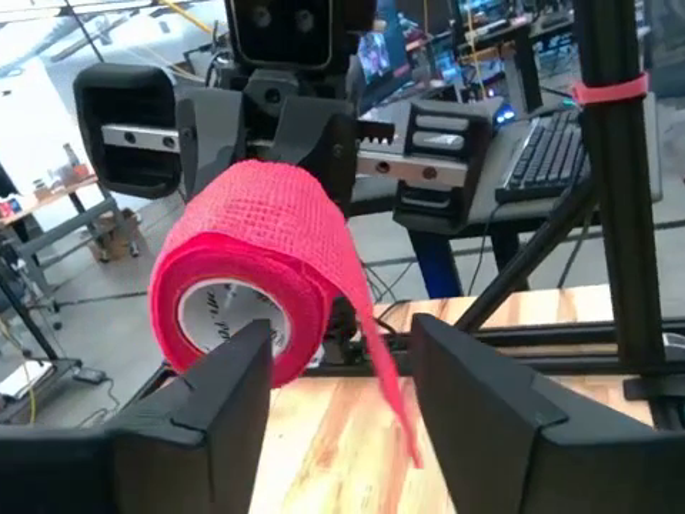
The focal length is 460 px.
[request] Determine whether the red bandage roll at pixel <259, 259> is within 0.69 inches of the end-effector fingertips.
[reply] No
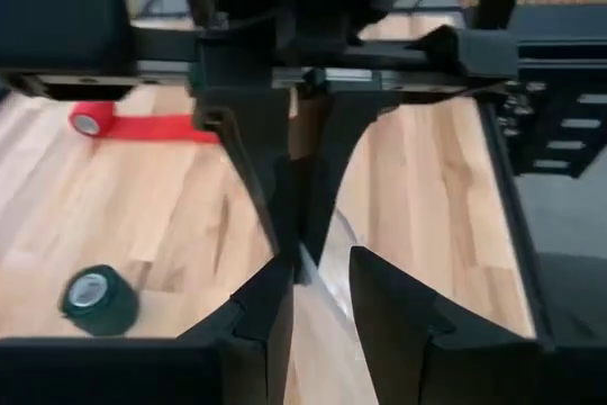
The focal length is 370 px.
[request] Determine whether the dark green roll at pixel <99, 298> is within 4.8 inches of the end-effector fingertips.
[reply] No
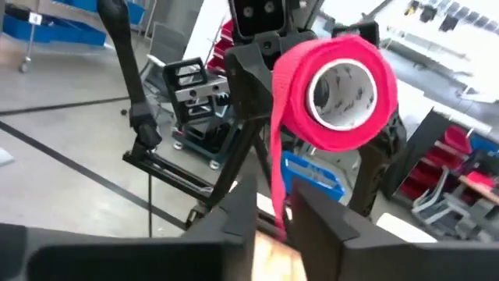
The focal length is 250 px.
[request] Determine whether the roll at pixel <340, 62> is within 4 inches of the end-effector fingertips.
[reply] Yes
